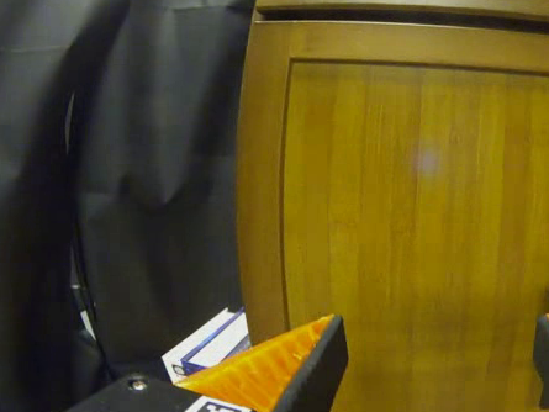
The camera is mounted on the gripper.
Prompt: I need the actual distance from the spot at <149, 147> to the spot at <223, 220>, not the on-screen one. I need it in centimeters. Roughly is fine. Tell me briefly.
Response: As the crow flies, the spot at <149, 147> to the spot at <223, 220> is 19 cm.

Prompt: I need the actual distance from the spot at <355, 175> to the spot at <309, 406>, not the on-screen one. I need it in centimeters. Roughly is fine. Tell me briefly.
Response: As the crow flies, the spot at <355, 175> to the spot at <309, 406> is 18 cm.

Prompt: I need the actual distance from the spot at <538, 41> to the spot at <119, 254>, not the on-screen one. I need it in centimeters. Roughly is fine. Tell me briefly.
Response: As the crow flies, the spot at <538, 41> to the spot at <119, 254> is 67 cm.

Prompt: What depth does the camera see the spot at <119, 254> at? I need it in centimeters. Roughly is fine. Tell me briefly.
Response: The z-distance from the camera to the spot at <119, 254> is 65 cm.

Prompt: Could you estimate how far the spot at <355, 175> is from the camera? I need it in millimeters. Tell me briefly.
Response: Looking through the camera, the spot at <355, 175> is about 252 mm away.

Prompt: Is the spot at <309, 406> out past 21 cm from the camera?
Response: no

